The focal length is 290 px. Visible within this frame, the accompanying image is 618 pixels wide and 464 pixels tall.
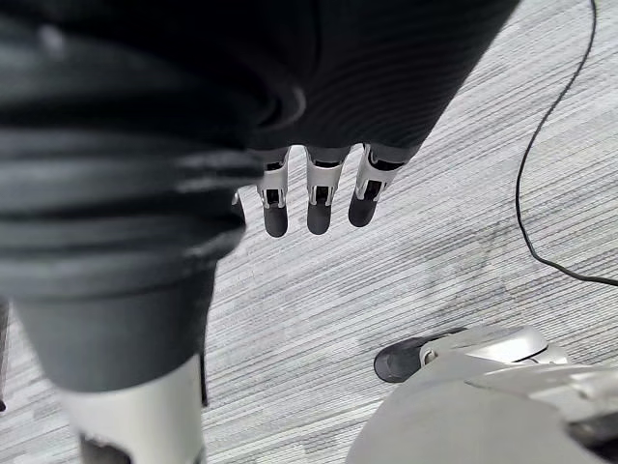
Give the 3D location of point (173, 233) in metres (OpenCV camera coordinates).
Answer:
(-0.023, -0.002, 0.052)

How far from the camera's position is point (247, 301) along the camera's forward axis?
672 millimetres

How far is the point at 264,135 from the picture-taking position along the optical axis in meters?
0.069

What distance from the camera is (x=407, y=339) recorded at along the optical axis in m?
0.534

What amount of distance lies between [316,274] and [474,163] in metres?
0.370

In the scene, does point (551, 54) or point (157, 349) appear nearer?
point (157, 349)

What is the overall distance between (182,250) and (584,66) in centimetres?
76.3

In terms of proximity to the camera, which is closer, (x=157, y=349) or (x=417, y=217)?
(x=157, y=349)

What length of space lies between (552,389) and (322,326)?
482mm

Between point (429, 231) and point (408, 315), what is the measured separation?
16.3cm

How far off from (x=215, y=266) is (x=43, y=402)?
1173mm

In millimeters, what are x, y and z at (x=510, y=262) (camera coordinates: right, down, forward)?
(358, 32, 500)

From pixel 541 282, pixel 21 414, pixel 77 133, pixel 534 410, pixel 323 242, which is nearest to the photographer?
pixel 77 133

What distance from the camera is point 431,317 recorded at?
1.733ft

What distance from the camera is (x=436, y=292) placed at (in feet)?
1.744

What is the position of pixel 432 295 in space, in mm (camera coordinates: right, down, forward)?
(239, 94, 534)

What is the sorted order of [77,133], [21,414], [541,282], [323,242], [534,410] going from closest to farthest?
[77,133] → [534,410] → [541,282] → [323,242] → [21,414]

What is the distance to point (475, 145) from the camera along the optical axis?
551mm

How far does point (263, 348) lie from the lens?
637 millimetres

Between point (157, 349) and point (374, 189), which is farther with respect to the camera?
point (374, 189)

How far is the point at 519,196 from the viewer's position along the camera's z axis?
51.0 centimetres

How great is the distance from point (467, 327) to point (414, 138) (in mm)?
516

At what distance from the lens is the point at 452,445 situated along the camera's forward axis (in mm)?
129
